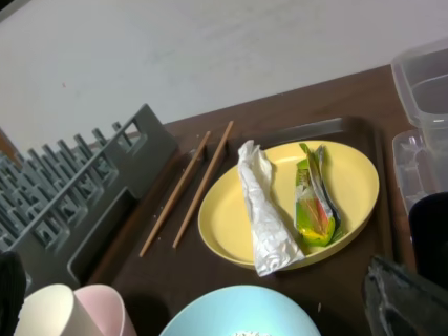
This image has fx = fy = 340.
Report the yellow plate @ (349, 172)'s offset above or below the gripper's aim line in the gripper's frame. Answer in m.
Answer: 0.083 m down.
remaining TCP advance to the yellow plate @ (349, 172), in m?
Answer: 0.234 m.
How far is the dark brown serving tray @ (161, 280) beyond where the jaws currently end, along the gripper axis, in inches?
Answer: 7.8 in.
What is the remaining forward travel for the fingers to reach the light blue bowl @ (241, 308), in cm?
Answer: 10.5 cm.
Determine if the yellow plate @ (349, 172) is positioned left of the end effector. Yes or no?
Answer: No.
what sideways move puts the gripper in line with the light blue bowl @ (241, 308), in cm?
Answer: 3.7 cm right.
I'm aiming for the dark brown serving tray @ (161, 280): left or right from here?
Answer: Left.
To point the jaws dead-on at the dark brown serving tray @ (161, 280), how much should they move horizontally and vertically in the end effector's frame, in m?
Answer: 0.031 m left and 0.192 m down.
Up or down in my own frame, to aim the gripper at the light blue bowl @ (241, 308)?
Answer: Down.
